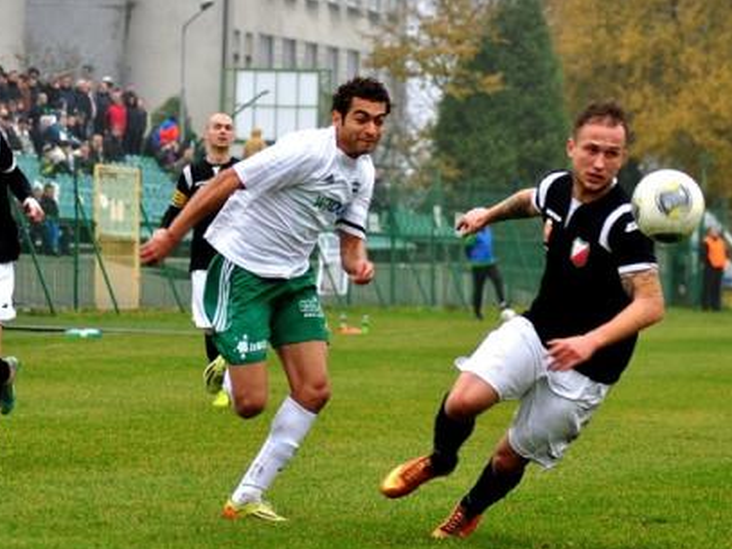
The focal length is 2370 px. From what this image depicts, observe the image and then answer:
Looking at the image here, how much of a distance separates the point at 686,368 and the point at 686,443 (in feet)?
34.9

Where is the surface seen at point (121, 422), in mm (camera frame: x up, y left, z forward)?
(-1031, 1710, 16617)

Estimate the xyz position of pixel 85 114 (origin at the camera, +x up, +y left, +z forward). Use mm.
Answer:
(2726, 4777, 40469)

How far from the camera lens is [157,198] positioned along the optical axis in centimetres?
4051

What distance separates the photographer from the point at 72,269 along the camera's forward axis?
3606 centimetres

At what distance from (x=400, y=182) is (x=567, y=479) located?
46.8 meters

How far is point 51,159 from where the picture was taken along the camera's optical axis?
36.3 m

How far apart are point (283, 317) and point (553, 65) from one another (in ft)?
198

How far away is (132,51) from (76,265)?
41408 millimetres

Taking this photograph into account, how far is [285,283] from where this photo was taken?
11.5 m

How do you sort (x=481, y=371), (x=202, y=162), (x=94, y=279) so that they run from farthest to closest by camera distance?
(x=94, y=279) > (x=202, y=162) > (x=481, y=371)

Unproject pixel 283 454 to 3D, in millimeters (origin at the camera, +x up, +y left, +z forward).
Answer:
(-849, 391, 11207)

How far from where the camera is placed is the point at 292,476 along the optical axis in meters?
13.3

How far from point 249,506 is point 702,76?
193 ft

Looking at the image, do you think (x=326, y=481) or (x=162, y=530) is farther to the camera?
(x=326, y=481)

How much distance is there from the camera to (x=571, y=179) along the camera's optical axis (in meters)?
10.6

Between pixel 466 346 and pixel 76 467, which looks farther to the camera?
pixel 466 346

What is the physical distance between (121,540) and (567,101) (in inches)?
2647

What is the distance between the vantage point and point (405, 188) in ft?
168

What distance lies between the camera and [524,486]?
42.9 feet

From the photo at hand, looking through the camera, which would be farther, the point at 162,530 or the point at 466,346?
the point at 466,346

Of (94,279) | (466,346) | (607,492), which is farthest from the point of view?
(94,279)

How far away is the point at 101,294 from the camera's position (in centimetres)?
3724
